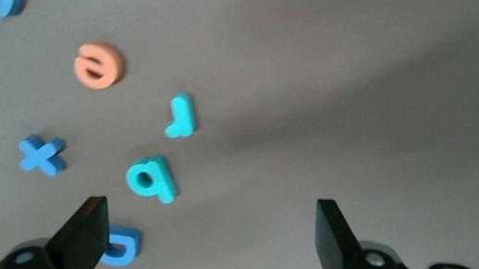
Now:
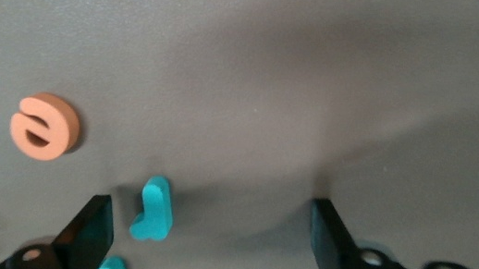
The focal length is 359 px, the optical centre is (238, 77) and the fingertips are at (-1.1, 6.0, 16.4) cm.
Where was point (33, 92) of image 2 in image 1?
[88, 41]
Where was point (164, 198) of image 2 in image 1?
[188, 107]
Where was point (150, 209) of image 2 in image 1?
[178, 115]
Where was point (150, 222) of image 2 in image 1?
[179, 124]
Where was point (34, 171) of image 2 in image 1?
[93, 98]
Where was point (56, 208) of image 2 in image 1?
[111, 125]
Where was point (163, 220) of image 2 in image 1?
[188, 122]
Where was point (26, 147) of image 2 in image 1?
[85, 81]
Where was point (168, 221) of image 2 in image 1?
[193, 122]
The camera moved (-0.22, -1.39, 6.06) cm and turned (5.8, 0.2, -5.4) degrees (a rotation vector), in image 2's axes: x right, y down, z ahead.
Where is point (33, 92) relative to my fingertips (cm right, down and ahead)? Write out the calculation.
In image 1: (88, 41)
Lens distortion: small
Without the rotation = (88, 41) rotated by (-5.8, -0.2, 5.4) degrees = (90, 63)
Disparity in x = 90 - 33 = 57 px
Pixels from centre = 90 - 238 = -148 px
Depth = (focal length * move right - pixels from centre * move ahead) / disparity = (359 * (-0.22) - (-148) * 6.06) / 57 = (-78.98 - (-896.88)) / 57 = 817.9 / 57 = 14.3 cm
Right of the camera = (x - centre x) * depth / focal length = (33 - 238) * 14.3 / 359 = -8.2 cm
Down from the camera = (y - centre y) * depth / focal length = (92 - 77) * 14.3 / 359 = 0.6 cm
Offset = (right, down, depth) - fingertips = (-8.2, 0.6, 14.3) - (-1.1, 6.0, 16.4) = (-7.1, -5.4, -2.1) cm
Between the fingers? no
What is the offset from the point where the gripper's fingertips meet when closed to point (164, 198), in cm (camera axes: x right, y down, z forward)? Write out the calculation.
In image 1: (188, 107)
Lens distortion: small
Without the rotation = (188, 107) rotated by (-5.8, -0.2, 5.4) degrees = (182, 139)
Disparity in y = 139 - 198 = -59 px
Pixels from centre = 139 - 77 = 62 px
Depth = (focal length * move down - pixels from centre * move ahead) / disparity = (359 * (-1.39) - 62 * 6.06) / (-59) = (-499.01 - 375.72) / (-59) = -874.73 / (-59) = 14.8 cm
Right of the camera = (x - centre x) * depth / focal length = (164 - 238) * 14.8 / 359 = -3.1 cm
Down from the camera = (y - centre y) * depth / focal length = (198 - 77) * 14.8 / 359 = 5.0 cm
Offset = (right, down, depth) - fingertips = (-3.1, 5.0, 14.8) - (-1.1, 6.0, 16.4) = (-2.0, -1.0, -1.6) cm
Between the fingers? maybe
